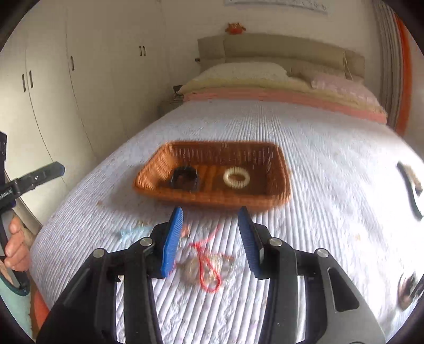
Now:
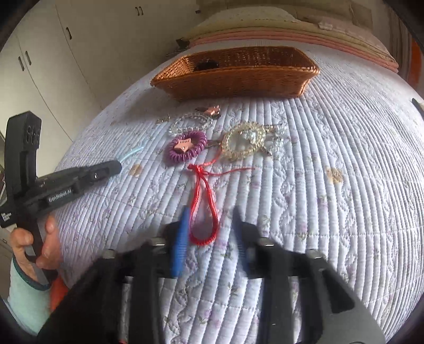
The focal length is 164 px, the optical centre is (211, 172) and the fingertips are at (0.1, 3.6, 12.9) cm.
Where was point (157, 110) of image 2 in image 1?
[139, 204]
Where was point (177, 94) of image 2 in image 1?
[156, 197]
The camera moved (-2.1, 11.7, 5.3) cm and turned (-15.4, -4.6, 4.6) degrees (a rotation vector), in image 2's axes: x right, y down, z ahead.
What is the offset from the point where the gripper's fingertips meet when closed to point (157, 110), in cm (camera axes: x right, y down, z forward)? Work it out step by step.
Same point in image 1: (139, 204)
Lens distortion: too large to triangulate
Depth by eye ≈ 29.4 cm
Right of the camera ≈ -10.5 cm
Down from the camera ≈ -12.2 cm
From the fingertips = (right, down, depth) - fingertips = (-10.5, -12.2, 29.4) - (0.1, 3.6, 12.9) = (-10.6, -15.8, 16.5) cm
Would closing now pinch that exact spot? no
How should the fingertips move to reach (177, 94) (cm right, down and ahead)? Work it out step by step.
Same point in image 1: (156, 197)
Lens distortion: too large to triangulate
Depth by eye ≈ 27.0 cm
Right of the camera ≈ -6.2 cm
Down from the camera ≈ -14.3 cm
From the fingertips = (right, down, depth) - fingertips = (-6.2, -14.3, 27.0) - (0.1, 3.6, 12.9) = (-6.3, -17.9, 14.1) cm
Would closing now pinch that exact spot? no
